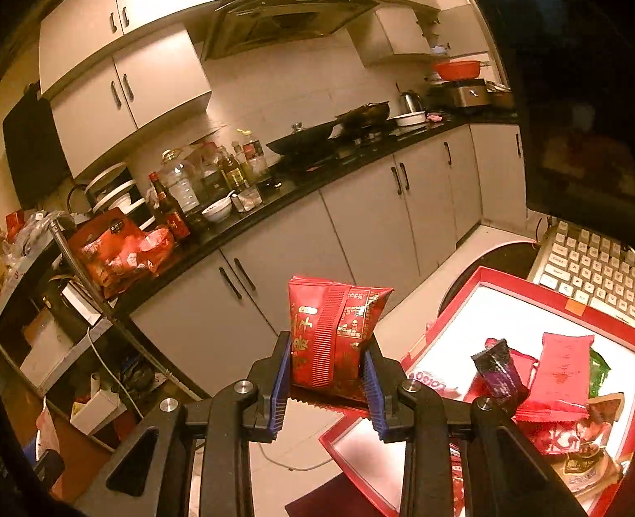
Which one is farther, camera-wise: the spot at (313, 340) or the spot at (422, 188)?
the spot at (422, 188)
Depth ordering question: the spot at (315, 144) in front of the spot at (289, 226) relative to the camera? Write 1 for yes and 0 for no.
0
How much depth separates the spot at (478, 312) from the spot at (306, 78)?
92.8 centimetres
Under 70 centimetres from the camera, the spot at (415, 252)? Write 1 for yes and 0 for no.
0
